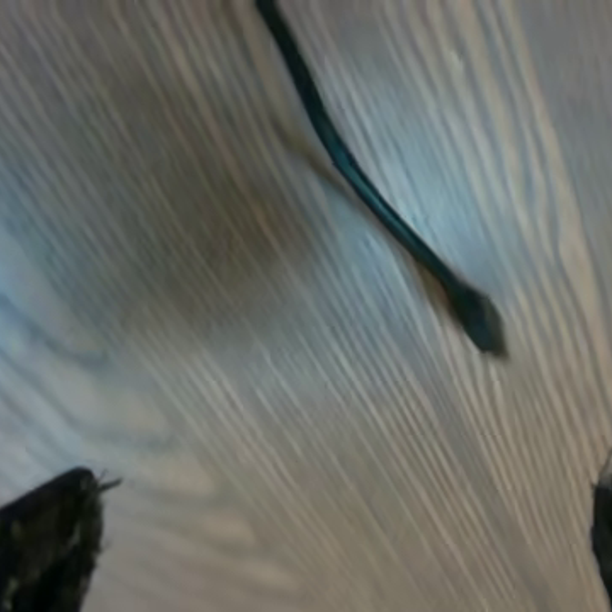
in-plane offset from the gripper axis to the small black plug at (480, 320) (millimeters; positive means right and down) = (47, 21)
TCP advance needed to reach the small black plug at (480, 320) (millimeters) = 108
